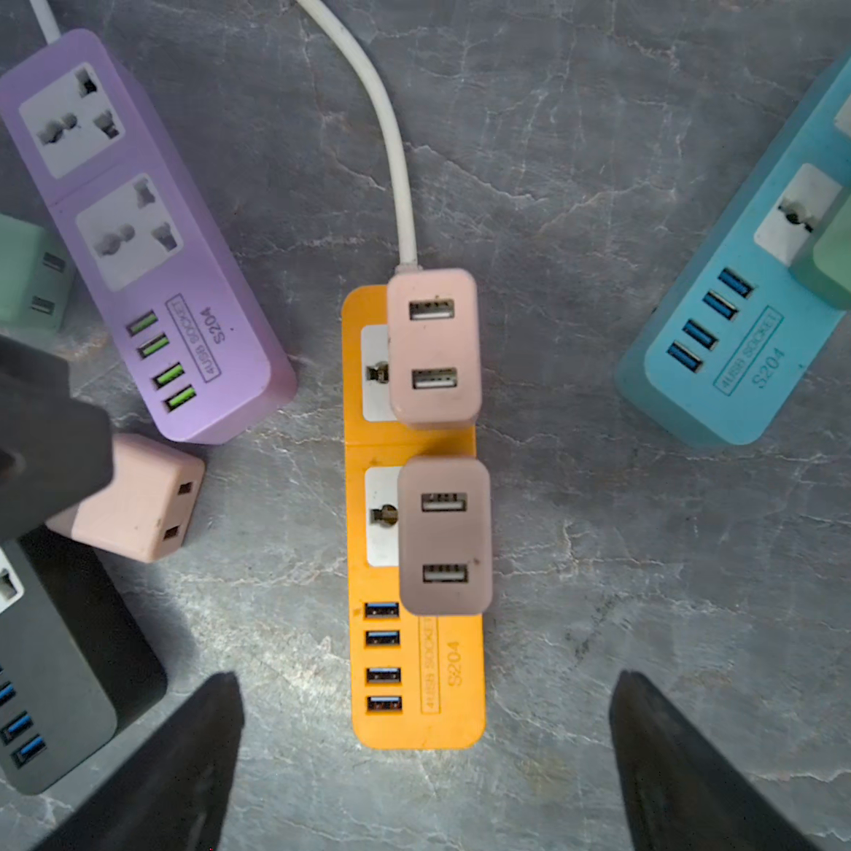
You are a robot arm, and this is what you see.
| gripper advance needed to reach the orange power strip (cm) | 5.9 |
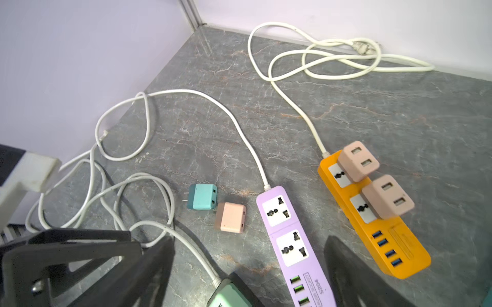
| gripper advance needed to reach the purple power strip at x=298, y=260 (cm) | 8.0 |
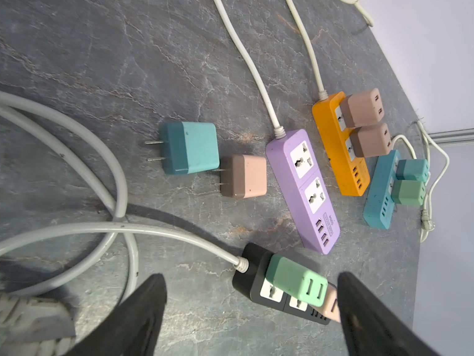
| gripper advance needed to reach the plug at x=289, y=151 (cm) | 16.5 |
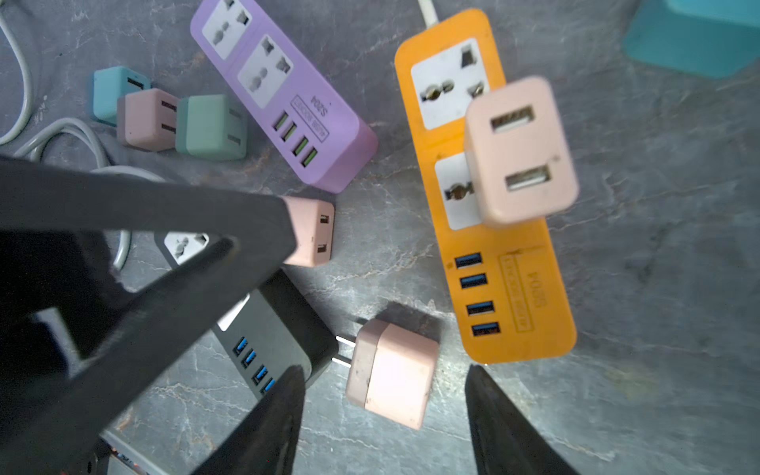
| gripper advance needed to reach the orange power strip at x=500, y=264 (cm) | 4.3 |
